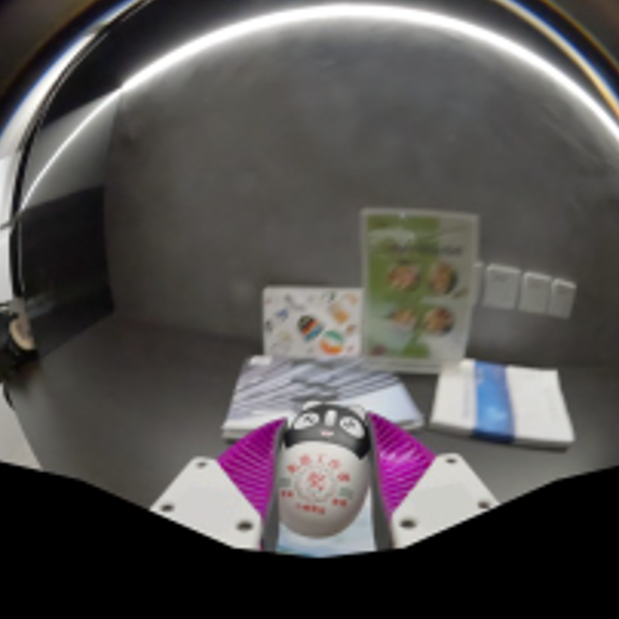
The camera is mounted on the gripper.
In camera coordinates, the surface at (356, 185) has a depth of 50.3 centimeters.
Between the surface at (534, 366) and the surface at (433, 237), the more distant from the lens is the surface at (534, 366).
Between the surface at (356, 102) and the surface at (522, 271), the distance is 51.7 centimeters.
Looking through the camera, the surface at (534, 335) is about 47.9 centimeters away.
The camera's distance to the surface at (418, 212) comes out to 42.1 centimeters.
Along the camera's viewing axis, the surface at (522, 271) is 45.1 centimeters out.
